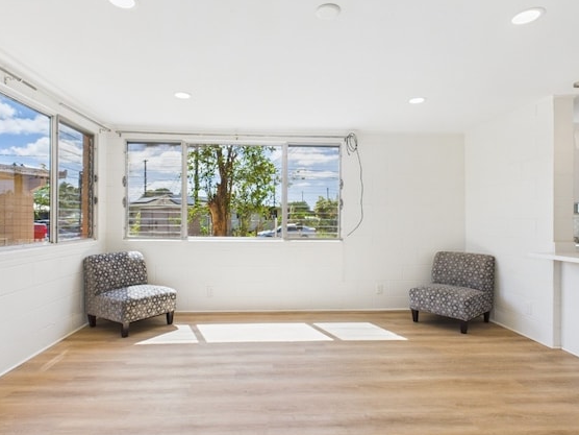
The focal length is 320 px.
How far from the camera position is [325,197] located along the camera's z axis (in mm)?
4396

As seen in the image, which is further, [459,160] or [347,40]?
[459,160]

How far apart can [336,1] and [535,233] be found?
9.86 feet

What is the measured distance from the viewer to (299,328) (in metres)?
3.57

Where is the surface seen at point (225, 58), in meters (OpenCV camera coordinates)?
(-0.47, -1.14, 2.28)

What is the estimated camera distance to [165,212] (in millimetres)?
4177

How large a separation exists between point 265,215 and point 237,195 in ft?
1.49

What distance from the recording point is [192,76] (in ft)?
8.47

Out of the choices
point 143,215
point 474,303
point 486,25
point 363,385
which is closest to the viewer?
point 486,25

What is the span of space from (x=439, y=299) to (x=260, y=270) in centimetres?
213

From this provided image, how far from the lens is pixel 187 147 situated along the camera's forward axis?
423cm

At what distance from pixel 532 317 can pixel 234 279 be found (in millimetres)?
3275

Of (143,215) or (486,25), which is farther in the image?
(143,215)

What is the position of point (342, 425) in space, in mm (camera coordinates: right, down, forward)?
(307, 1221, 1921)

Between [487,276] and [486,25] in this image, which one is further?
[487,276]

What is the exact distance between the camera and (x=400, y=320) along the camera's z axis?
3.88 meters

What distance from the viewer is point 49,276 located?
9.60 feet

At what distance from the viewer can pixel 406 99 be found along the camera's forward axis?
10.3ft

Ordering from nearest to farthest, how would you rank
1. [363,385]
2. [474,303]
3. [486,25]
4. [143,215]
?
[486,25] → [363,385] → [474,303] → [143,215]

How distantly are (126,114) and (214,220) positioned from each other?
164 cm

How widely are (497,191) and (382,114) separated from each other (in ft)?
5.33

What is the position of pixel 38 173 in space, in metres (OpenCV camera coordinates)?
(-2.29, -0.40, 2.84)

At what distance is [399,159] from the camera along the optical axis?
172 inches
